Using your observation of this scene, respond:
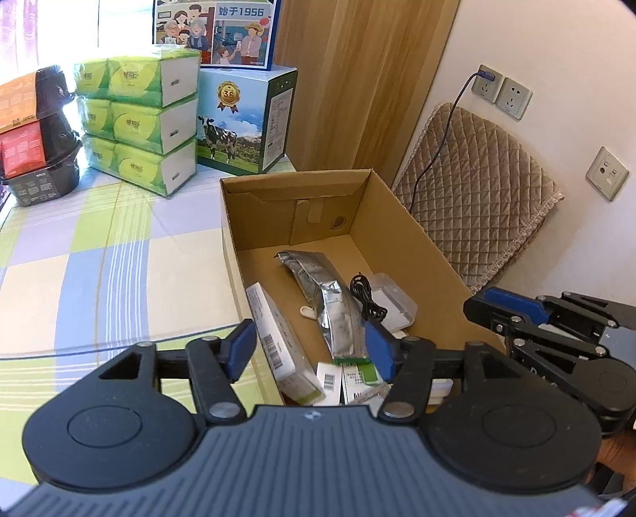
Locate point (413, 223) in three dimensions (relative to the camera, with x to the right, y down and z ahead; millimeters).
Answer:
(123, -35, 345)

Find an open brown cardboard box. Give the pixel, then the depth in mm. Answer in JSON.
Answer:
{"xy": [402, 223], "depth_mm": 365}

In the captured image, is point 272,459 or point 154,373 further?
point 154,373

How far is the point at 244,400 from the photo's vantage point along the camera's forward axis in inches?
11.48

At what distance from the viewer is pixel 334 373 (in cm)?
29.0

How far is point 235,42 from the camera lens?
1.316 ft

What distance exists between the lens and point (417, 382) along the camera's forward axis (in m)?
0.07

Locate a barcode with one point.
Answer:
(273, 352)

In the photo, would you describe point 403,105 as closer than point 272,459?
No

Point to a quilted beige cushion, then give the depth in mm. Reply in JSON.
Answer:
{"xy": [477, 191], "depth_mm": 642}

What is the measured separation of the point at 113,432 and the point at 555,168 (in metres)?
0.78

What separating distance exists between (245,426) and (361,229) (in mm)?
421

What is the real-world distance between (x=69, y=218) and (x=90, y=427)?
0.54 m

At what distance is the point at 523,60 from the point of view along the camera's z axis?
461 millimetres

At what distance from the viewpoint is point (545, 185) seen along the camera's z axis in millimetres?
475

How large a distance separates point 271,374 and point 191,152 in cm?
44.4

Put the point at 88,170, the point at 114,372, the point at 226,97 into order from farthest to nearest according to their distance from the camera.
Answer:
1. the point at 88,170
2. the point at 226,97
3. the point at 114,372

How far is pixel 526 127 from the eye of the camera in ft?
1.73

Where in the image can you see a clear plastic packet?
(392, 302)

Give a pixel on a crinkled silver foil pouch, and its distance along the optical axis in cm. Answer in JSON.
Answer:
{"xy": [322, 286], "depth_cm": 32.6}

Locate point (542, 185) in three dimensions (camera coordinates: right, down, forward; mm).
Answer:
(492, -144, 481)

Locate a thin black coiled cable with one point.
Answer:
(368, 298)

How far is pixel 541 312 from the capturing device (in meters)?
0.15
